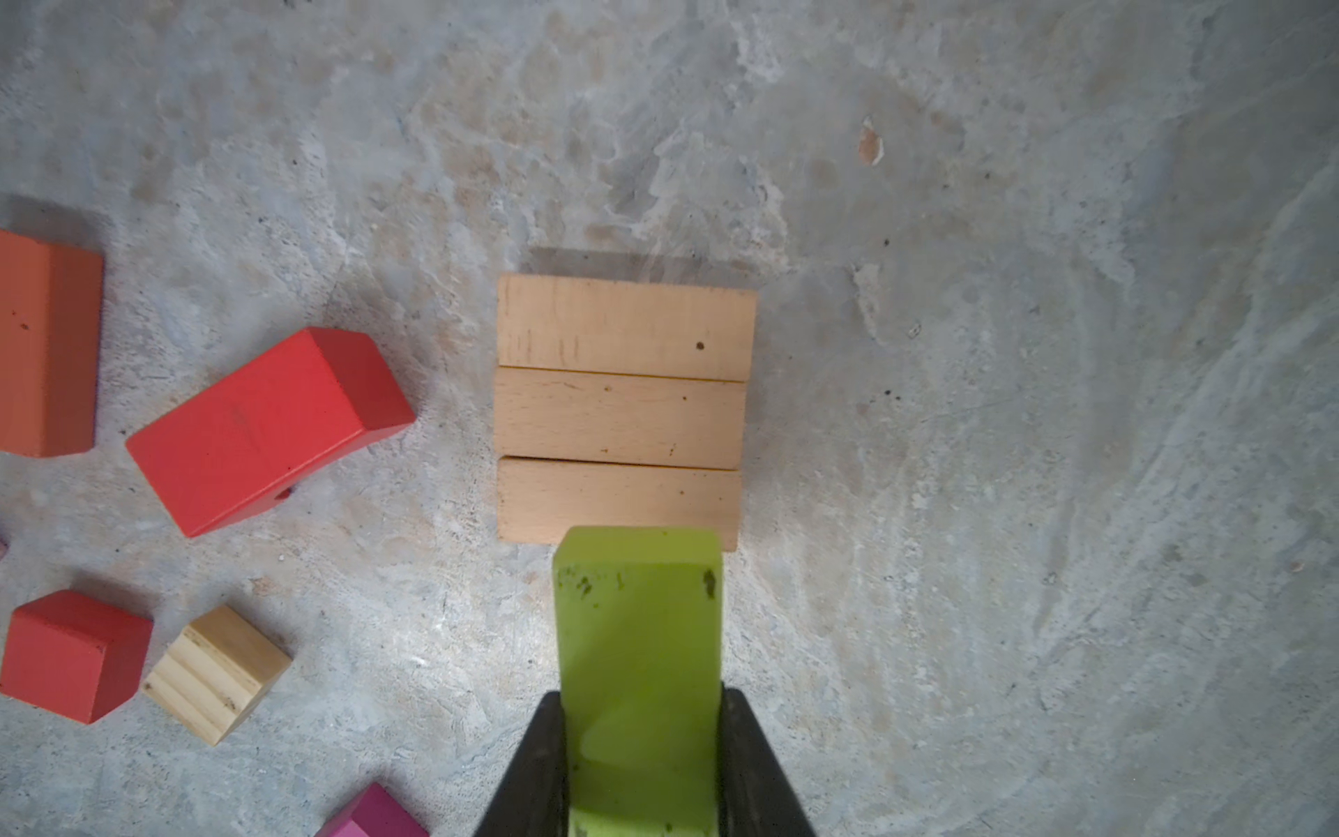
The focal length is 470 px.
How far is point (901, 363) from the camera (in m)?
0.152
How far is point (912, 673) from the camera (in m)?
0.169
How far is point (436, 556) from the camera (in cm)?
16.2
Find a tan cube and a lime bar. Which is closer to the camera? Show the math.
Tan cube: pixel (220, 667), depth ≈ 15.2 cm
Lime bar: pixel (634, 579), depth ≈ 8.2 cm
Comparison: 8.2 < 15.2
Answer: lime bar
